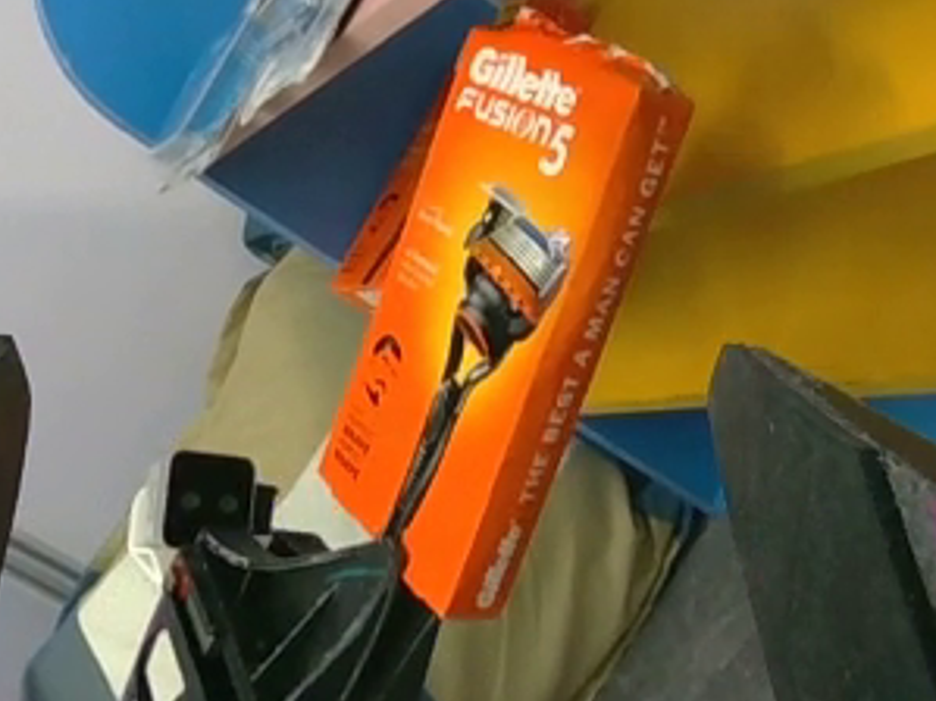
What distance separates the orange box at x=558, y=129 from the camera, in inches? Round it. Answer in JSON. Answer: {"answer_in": 15}
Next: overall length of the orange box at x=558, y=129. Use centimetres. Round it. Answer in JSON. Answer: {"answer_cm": 18}
